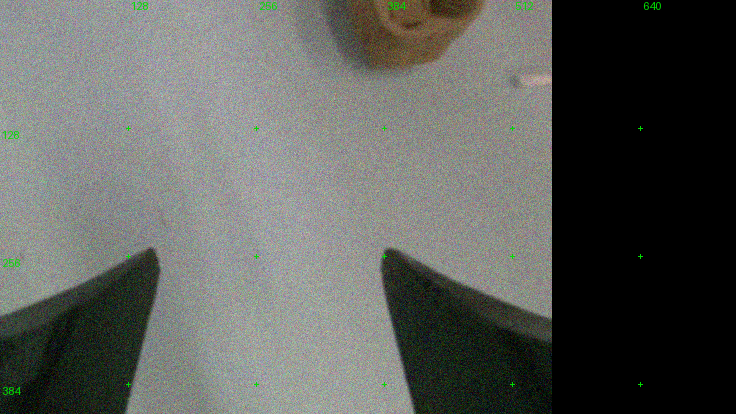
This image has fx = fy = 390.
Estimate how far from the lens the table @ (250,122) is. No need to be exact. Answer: approx. 42 cm
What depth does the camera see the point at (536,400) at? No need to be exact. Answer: approx. 6 cm
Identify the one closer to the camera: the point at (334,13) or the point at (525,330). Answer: the point at (525,330)
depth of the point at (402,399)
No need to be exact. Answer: approx. 39 cm
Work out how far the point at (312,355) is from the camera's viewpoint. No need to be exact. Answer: approx. 39 cm
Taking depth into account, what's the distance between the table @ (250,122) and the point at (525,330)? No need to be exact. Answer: approx. 37 cm
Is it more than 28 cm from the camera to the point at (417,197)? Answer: yes
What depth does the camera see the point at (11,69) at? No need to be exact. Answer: approx. 40 cm
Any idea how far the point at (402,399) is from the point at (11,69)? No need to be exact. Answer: approx. 53 cm
